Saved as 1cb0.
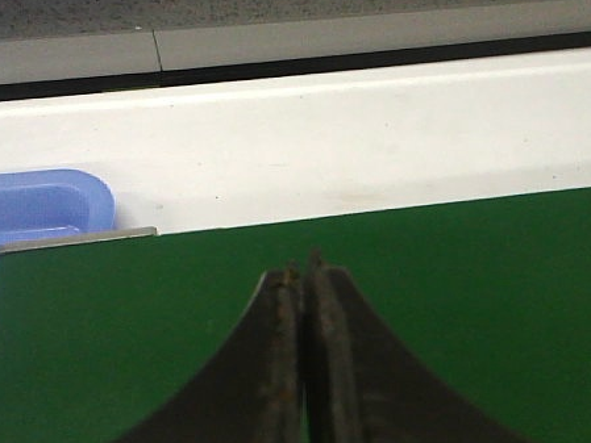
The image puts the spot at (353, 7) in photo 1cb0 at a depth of 43.9 cm.
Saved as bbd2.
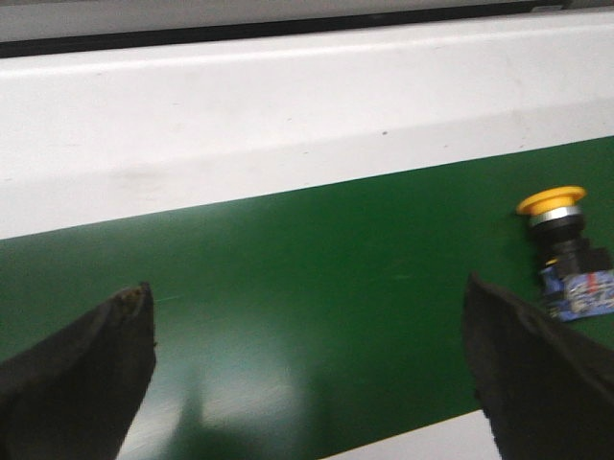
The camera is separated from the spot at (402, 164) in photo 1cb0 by 42.8 cm.
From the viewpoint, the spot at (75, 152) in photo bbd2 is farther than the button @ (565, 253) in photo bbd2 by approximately 6.8 cm.
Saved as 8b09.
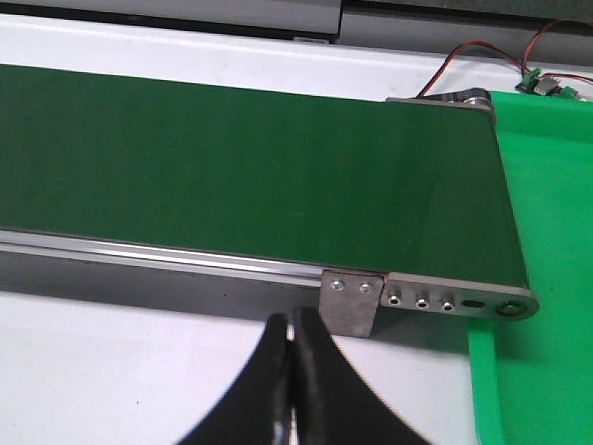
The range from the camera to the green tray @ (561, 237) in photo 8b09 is 36.9 cm.
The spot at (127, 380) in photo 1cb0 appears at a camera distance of 27.7 cm.
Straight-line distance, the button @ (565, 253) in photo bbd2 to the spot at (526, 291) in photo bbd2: 3.3 cm.
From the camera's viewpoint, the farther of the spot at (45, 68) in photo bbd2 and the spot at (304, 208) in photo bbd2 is the spot at (45, 68) in photo bbd2.
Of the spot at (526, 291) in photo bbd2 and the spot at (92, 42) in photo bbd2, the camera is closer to the spot at (526, 291) in photo bbd2.
